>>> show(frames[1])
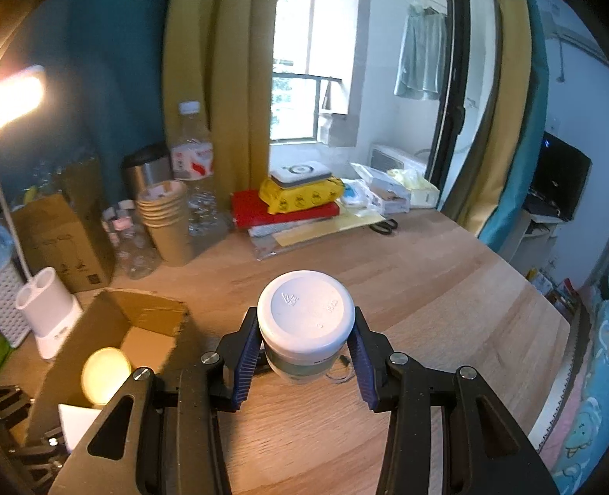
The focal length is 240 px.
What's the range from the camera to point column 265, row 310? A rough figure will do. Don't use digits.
Four inches
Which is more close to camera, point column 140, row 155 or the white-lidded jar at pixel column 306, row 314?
The white-lidded jar at pixel column 306, row 314
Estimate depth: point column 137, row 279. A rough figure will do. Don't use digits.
Twelve inches
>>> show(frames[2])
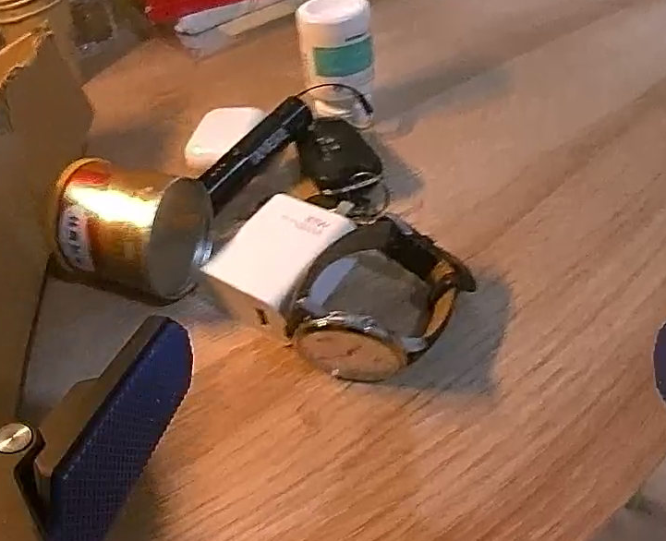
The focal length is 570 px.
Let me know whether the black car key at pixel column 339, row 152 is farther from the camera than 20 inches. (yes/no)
No
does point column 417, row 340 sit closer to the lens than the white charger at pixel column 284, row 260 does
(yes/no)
Yes
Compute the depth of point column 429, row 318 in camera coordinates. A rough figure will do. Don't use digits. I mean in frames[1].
Eleven inches
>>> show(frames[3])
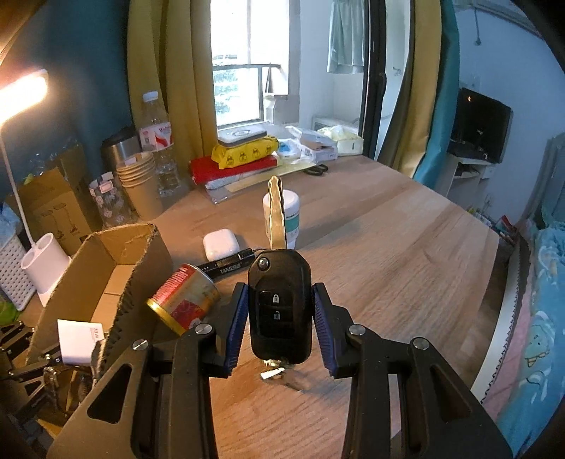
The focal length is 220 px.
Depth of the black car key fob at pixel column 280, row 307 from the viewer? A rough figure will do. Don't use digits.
Four inches
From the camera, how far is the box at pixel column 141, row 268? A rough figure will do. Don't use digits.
Seven inches
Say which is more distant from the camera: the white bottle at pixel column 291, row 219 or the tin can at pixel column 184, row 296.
The white bottle
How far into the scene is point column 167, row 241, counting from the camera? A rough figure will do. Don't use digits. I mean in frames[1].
Twelve inches
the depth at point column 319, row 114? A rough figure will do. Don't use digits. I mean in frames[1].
Eighty-one inches
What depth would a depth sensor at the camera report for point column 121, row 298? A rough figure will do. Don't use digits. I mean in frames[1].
Eight inches
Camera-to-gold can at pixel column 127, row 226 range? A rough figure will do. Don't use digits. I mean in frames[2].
Nine inches
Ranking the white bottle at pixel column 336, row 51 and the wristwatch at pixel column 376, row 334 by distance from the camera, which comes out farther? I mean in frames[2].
The white bottle
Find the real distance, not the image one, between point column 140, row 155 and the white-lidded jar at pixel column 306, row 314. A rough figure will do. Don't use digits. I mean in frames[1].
Fourteen inches
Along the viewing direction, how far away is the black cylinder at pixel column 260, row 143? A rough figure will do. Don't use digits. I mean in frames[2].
Twelve inches
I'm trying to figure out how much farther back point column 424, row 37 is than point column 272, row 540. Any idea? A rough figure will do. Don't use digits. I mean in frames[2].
Ten inches
